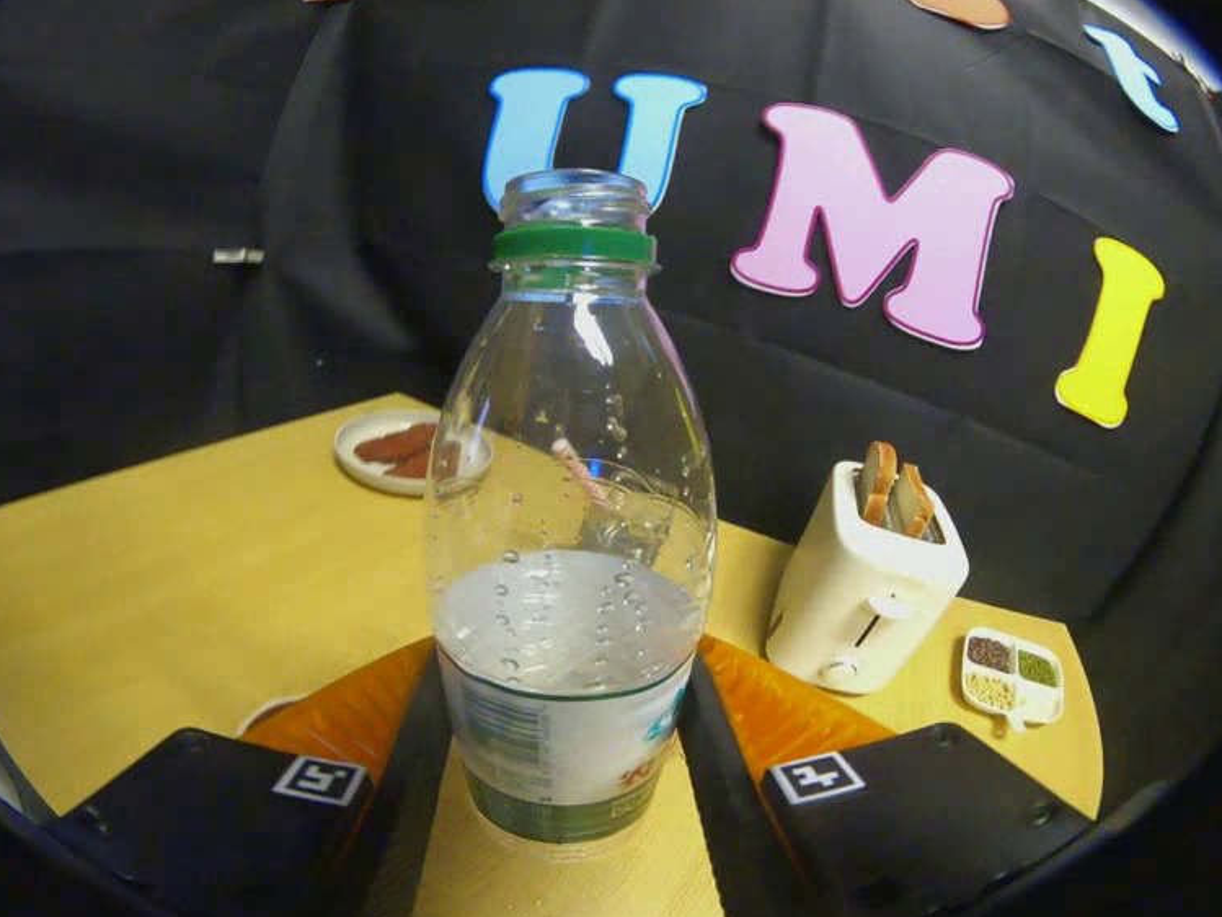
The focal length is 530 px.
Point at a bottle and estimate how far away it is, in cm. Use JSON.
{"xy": [575, 480], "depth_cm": 8.9}
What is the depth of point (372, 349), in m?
0.927
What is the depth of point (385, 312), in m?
0.906
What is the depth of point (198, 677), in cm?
26.2
